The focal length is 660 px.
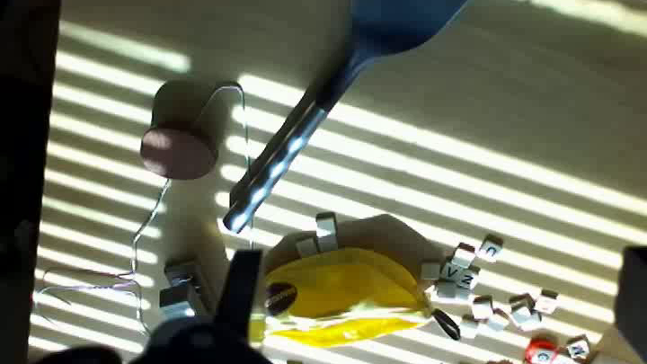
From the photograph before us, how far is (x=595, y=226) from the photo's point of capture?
0.641 metres

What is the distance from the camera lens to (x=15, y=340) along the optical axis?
1.351m

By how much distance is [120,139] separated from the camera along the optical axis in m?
0.633

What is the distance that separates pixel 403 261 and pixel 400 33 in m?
0.239

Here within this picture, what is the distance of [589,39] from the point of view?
57.0 centimetres

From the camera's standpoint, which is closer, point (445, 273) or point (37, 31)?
point (445, 273)

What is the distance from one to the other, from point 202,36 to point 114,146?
0.142 meters

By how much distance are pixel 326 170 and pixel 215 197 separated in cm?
11.5

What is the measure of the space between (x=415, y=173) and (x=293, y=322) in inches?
7.61

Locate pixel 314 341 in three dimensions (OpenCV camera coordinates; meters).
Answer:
(-0.010, 0.172, 0.705)

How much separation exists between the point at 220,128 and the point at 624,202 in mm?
390

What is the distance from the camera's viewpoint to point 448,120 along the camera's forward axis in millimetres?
609

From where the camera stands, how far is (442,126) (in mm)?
611

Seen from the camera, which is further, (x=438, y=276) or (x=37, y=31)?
(x=37, y=31)

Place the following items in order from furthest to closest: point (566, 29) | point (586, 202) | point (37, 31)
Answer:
point (37, 31) > point (586, 202) > point (566, 29)

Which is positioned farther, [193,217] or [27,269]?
[27,269]

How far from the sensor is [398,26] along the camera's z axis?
54.9 centimetres

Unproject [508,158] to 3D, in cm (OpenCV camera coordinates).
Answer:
(17.3, -2.2, 62.0)

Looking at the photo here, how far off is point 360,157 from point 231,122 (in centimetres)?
12.7

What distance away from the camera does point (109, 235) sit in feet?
2.214

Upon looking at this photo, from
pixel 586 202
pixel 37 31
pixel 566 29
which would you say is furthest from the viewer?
pixel 37 31

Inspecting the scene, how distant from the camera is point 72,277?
2.291 ft

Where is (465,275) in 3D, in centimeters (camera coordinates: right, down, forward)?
(14.4, 9.6, 67.2)
